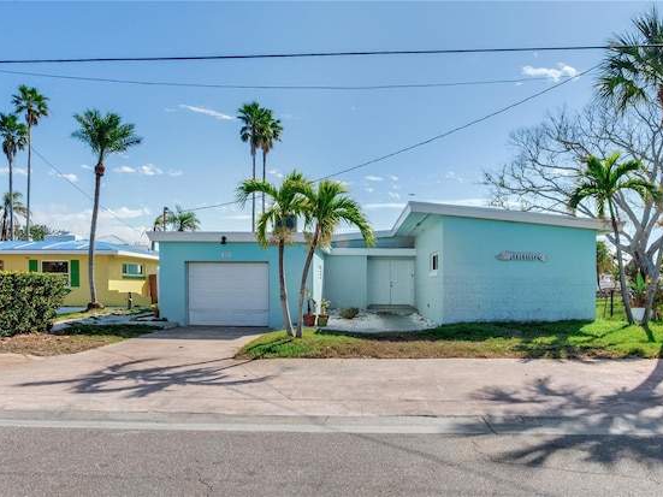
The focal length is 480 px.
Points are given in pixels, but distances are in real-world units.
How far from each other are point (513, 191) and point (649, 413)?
68.7 ft

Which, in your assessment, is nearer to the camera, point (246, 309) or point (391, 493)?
point (391, 493)

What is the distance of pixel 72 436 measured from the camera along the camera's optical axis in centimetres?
516

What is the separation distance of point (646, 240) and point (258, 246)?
2024 centimetres

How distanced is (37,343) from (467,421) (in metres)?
9.87

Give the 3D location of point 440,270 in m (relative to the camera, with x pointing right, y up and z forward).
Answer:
(3.17, -0.63, 13.81)

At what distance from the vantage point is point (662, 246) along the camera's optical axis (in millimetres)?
15899

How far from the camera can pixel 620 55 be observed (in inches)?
461

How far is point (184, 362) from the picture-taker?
356 inches

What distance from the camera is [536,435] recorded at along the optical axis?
5103 mm

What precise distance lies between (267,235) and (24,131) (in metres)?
31.3

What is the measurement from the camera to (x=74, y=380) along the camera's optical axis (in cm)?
764

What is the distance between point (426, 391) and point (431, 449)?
7.17 feet

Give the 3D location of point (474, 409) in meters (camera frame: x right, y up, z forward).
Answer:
(1.80, -2.03, 5.99)

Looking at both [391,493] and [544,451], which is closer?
[391,493]

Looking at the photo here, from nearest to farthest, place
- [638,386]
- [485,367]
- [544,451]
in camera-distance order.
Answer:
1. [544,451]
2. [638,386]
3. [485,367]

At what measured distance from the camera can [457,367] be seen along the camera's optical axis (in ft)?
27.7

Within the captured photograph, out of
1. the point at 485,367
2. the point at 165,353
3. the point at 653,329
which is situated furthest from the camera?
the point at 653,329

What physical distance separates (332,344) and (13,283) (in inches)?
313

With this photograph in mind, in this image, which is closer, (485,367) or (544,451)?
(544,451)

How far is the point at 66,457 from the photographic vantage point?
4.52 m

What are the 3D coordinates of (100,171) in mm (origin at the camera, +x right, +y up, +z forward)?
(-9768, 3258, 20472)

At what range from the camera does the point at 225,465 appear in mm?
4327
